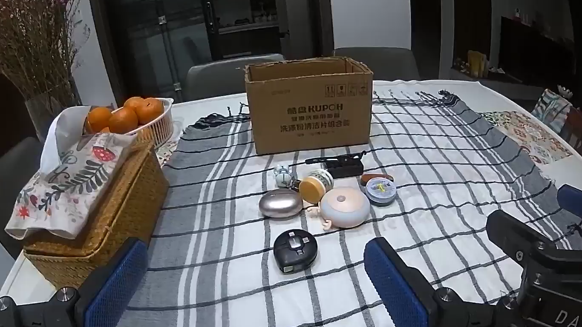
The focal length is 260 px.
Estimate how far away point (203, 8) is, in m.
1.451
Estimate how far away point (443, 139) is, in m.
0.472
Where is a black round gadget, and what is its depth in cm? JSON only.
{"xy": [295, 251], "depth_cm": 29.0}
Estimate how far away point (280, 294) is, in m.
0.270
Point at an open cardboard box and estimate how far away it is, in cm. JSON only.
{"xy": [307, 107], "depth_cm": 45.1}
